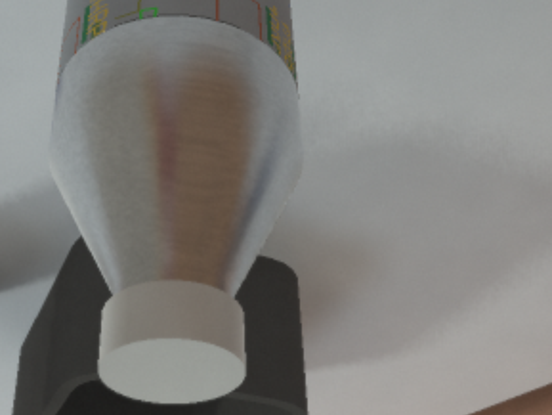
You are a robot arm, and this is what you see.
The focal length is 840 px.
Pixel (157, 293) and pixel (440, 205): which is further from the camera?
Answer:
pixel (440, 205)
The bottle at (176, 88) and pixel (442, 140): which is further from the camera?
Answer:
pixel (442, 140)
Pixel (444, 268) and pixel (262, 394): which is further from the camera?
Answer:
pixel (444, 268)
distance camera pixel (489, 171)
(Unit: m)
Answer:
~0.408 m
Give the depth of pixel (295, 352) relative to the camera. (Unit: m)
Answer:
~0.433 m
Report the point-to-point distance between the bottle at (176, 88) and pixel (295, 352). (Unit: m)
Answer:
~0.278 m
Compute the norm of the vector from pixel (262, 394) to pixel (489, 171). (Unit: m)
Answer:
~0.151 m
